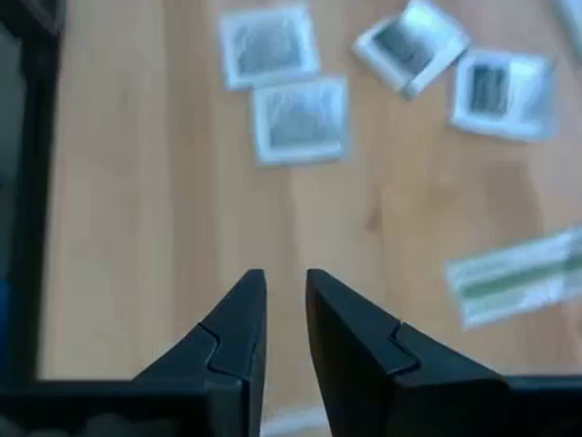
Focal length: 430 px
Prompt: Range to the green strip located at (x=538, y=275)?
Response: 0.235 metres

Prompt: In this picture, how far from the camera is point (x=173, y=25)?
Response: 0.267 metres

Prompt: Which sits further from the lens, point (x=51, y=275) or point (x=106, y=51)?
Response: point (x=106, y=51)

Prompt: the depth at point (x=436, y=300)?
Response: 0.229 metres

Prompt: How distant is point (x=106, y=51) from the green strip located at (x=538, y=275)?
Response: 0.283 metres

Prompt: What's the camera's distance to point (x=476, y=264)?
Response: 0.235 metres

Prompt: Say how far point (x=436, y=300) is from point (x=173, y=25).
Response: 0.228 metres

